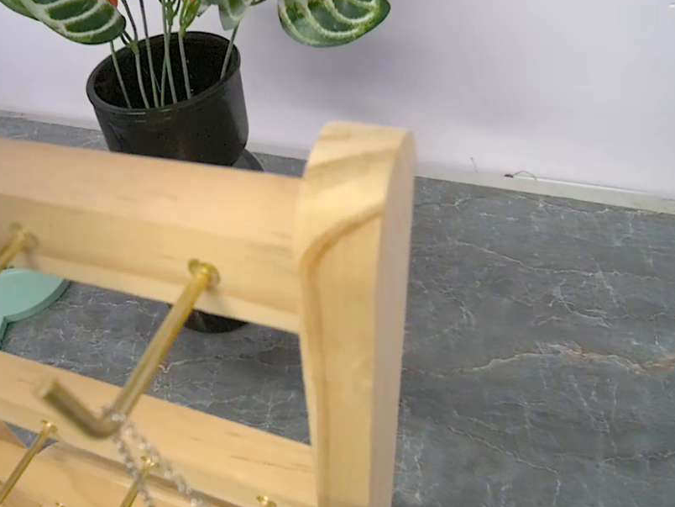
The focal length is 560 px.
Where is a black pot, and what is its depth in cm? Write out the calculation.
Position in the image: (196, 128)
Opposite edges: (100, 125), (241, 96)
Apparent size = sqrt((241 - 100)^2 + (125 - 96)^2) = 144 px
True size ≈ 8.1 cm
Distance = focal length * true size / apparent size = 560 * 8.1 / 144 = 31.5 cm
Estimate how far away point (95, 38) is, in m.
0.299
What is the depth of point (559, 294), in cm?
41.7
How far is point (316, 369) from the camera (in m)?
0.091
